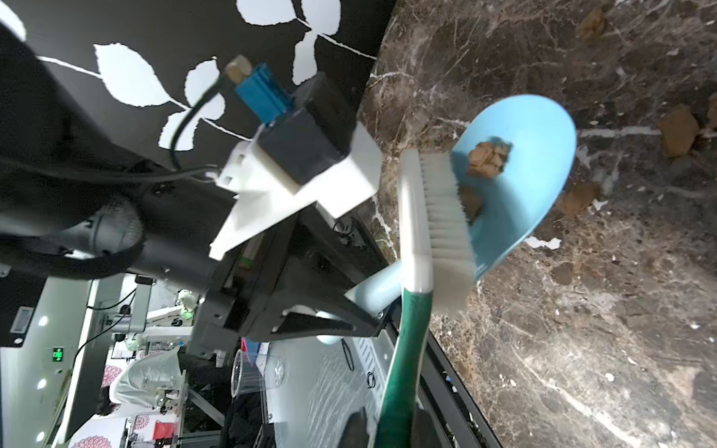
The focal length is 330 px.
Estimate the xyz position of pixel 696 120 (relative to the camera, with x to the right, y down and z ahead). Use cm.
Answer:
(19.0, -5.4, 17.0)

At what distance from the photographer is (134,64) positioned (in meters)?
0.562

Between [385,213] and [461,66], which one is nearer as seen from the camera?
[461,66]

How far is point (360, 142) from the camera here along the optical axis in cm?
14.4

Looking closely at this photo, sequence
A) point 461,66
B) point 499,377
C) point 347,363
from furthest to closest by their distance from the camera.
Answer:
point 347,363 > point 461,66 > point 499,377

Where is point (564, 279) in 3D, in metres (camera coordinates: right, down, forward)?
(0.149, 0.037, 0.223)

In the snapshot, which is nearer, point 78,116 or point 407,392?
point 407,392

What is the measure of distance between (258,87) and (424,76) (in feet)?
1.197

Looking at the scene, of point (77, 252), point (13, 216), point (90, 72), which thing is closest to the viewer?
point (13, 216)

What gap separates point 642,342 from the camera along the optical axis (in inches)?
6.89

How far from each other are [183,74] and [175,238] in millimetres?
512

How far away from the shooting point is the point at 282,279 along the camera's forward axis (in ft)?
0.582

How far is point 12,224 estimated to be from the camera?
0.123 metres

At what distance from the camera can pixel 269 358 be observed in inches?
28.87

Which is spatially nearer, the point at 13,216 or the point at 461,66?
the point at 13,216

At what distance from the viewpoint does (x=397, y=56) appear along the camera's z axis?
0.525m

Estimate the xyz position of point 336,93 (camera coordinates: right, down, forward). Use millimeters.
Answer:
(-8, -51, 140)

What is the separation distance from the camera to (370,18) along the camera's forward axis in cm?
62.3

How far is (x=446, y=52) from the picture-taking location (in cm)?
40.8

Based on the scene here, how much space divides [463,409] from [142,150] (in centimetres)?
64.4

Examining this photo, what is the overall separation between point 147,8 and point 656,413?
2.391ft

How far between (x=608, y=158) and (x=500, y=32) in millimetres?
185

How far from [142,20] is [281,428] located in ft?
2.376
